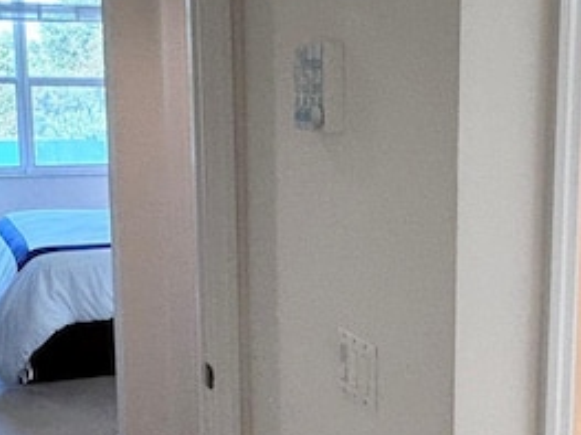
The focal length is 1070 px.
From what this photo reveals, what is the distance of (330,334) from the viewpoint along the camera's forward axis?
1874 millimetres

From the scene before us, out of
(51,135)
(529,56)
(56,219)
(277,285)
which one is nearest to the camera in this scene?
(529,56)

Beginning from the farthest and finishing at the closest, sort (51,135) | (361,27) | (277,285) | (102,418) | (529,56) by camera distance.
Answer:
(51,135) → (102,418) → (277,285) → (361,27) → (529,56)

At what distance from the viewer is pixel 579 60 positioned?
1.44m

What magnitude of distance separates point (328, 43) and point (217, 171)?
597mm

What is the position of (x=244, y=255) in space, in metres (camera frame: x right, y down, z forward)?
(-0.10, 0.08, 2.32)

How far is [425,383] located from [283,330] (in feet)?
2.07

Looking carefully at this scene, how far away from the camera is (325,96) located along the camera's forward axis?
179cm

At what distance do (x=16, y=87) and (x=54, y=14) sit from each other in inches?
24.1

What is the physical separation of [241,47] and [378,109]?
711 mm

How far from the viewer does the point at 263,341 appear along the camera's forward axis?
225 centimetres

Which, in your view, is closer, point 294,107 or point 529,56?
point 529,56

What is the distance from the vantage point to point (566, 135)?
1450 mm

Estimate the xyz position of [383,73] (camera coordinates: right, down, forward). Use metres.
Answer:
(0.14, -0.22, 1.62)

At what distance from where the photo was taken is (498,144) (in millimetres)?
1431

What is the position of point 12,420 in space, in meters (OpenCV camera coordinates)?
(-1.25, 0.93, 4.95)

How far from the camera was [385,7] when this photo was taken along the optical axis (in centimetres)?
160

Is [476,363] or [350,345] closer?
[476,363]

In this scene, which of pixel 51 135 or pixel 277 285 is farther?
pixel 51 135

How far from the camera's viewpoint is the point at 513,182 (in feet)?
4.73

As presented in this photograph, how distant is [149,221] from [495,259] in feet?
9.27

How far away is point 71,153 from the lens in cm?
854

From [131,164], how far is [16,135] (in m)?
4.53
